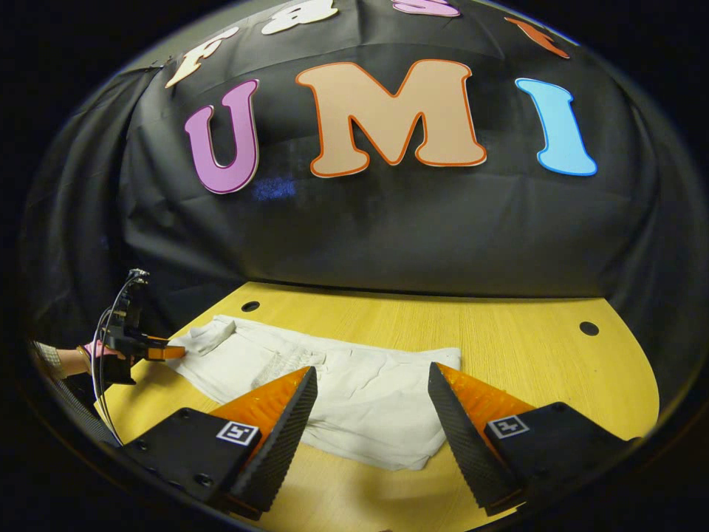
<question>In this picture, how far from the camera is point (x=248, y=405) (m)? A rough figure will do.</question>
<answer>0.10 metres</answer>
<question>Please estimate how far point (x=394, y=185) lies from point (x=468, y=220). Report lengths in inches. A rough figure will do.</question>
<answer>7 inches</answer>
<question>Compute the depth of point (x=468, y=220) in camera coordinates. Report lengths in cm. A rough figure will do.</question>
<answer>45 centimetres</answer>
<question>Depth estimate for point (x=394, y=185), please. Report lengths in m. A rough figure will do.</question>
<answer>0.46 metres</answer>
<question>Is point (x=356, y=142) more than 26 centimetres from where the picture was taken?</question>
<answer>yep</answer>
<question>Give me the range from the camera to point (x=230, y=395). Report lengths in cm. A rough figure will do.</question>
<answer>32 centimetres</answer>
